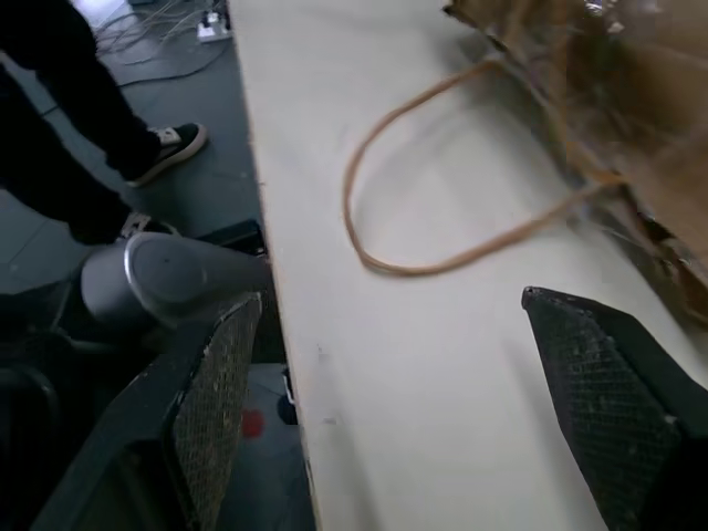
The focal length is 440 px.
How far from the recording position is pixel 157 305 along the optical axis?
31.3cm

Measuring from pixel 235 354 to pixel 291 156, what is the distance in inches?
6.78

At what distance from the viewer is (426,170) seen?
22.2cm

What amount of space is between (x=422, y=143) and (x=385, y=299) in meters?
0.091

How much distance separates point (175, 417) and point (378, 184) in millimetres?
176

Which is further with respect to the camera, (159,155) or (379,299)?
(159,155)

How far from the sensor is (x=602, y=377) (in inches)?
2.88

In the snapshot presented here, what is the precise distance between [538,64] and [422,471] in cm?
17.2

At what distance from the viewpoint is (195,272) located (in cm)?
35.8

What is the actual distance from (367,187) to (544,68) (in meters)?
0.094

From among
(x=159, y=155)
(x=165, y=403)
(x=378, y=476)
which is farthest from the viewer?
(x=159, y=155)

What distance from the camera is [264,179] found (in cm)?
23.7

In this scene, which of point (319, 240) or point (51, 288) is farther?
point (51, 288)

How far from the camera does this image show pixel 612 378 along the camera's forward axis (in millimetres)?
70

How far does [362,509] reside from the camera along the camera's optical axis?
6.02 inches

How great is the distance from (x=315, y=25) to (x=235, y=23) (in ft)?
0.207

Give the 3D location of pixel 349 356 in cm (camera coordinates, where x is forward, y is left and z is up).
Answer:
(18.0, -0.1, -3.8)

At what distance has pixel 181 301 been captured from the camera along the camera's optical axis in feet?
1.086

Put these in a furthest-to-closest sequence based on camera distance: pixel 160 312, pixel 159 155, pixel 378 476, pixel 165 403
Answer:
1. pixel 159 155
2. pixel 160 312
3. pixel 378 476
4. pixel 165 403

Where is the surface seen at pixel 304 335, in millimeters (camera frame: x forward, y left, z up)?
(188, 18, -31)

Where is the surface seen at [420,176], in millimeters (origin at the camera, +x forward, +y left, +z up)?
(220, -37, 44)

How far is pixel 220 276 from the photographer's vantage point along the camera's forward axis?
0.379m

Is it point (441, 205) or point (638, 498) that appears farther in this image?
point (441, 205)
